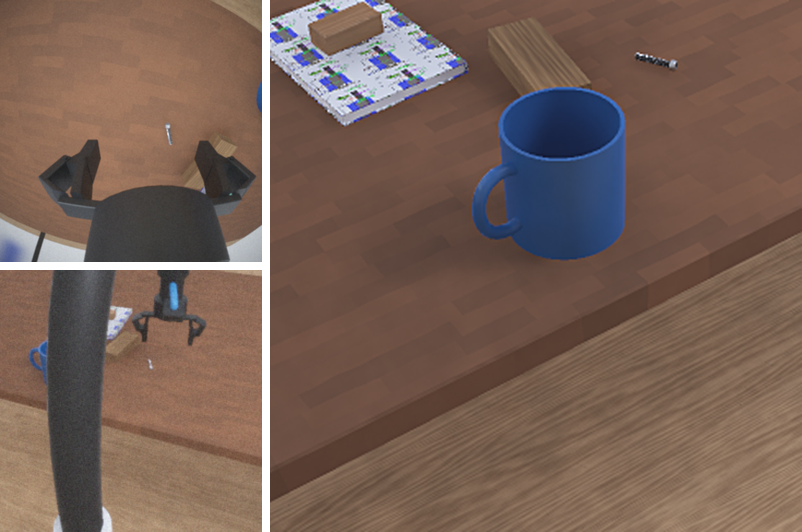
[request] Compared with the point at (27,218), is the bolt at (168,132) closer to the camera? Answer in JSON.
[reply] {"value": true}
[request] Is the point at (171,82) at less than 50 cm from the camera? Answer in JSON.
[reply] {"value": true}
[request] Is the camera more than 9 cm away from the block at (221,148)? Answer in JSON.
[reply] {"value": true}
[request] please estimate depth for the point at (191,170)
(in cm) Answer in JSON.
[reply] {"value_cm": 26.9}
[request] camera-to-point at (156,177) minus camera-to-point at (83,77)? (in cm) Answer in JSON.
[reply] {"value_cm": 10.0}
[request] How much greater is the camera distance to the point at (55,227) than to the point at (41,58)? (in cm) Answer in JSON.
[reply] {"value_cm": 33.6}
